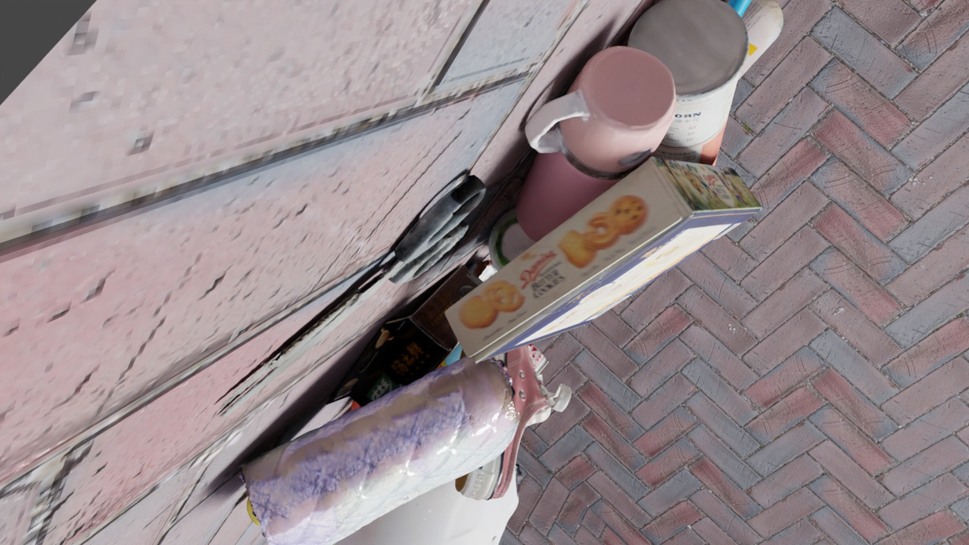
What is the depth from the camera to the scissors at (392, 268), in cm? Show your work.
Edges: (227, 412), (478, 177)
Physical size across the line of sight: about 17.4 cm
Size in the image = sqrt((478 - 227)^2 + (412 - 177)^2) = 344 px
Focal length: about 690 px
Distance = focal length * physical size / size in the image = 690 * 17.4 / 344 = 34.9 cm
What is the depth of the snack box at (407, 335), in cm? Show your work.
Edges: (329, 398), (482, 280)
Physical size across the line of sight: about 16.3 cm
Size in the image = sqrt((482 - 329)^2 + (398 - 280)^2) = 193 px
Distance = focal length * physical size / size in the image = 690 * 16.3 / 193 = 58.3 cm
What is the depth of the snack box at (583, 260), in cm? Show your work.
Edges: (462, 350), (733, 170)
Physical size across the line of sight: about 23.4 cm
Size in the image = sqrt((733 - 462)^2 + (350 - 170)^2) = 325 px
Distance = focal length * physical size / size in the image = 690 * 23.4 / 325 = 49.7 cm
